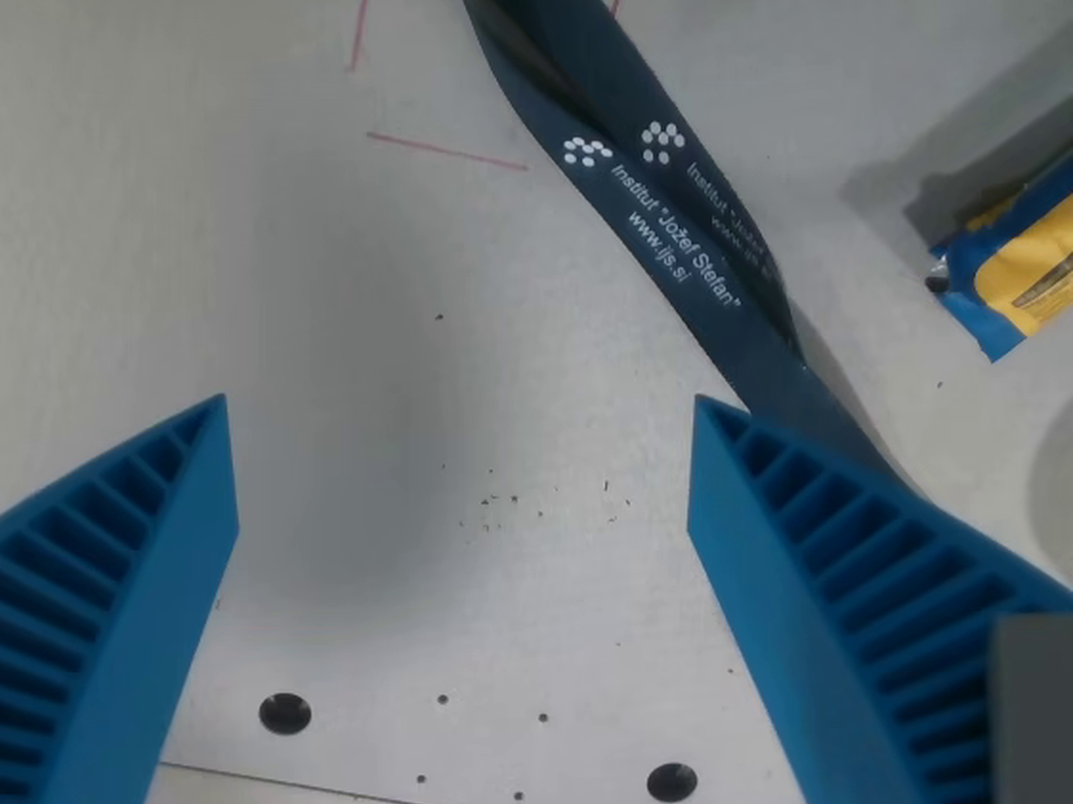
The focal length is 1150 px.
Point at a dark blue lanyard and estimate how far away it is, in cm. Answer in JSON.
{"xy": [573, 77], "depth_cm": 30.4}
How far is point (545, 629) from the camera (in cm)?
38.8
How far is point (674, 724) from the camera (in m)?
0.41
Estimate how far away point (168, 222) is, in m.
0.33
